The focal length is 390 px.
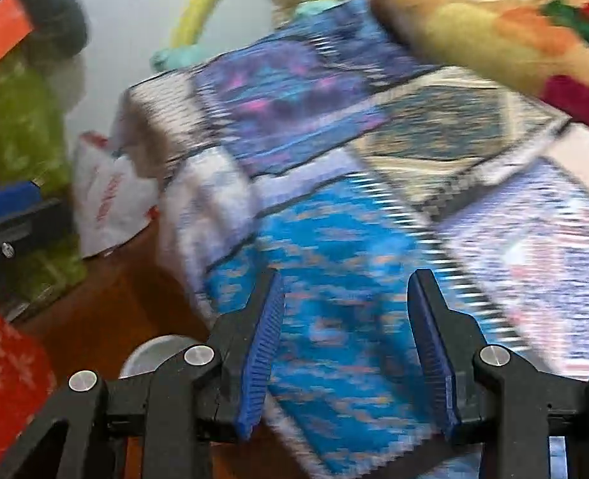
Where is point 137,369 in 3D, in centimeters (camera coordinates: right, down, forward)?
(-27.5, 23.1, 62.4)

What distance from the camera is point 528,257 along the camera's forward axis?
0.965 feet

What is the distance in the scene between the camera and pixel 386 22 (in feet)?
2.143

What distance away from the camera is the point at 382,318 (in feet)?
0.998

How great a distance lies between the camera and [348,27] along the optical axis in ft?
2.016

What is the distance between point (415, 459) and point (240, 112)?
393mm

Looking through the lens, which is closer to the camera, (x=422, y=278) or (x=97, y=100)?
(x=422, y=278)

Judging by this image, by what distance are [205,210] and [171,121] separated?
130 mm

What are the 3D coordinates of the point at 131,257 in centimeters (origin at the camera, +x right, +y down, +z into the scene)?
(-44.0, 5.9, 100.0)

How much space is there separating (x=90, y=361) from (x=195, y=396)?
0.940 m

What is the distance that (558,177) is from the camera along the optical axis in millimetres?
333

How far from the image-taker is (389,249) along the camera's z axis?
0.329 metres

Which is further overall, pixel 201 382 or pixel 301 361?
pixel 301 361

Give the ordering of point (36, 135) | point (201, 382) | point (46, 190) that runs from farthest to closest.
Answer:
point (46, 190)
point (36, 135)
point (201, 382)

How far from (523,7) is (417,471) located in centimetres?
65.9

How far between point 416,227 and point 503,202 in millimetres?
90

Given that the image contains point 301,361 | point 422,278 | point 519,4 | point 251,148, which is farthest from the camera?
point 519,4

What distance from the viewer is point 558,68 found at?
0.398 m

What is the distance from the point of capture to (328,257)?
13.50 inches

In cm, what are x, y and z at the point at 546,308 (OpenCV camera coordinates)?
(19.7, 6.2, 26.5)

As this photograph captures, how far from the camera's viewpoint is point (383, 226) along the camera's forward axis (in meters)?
0.347

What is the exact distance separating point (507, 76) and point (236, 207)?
40.5cm

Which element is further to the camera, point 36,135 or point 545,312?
point 36,135
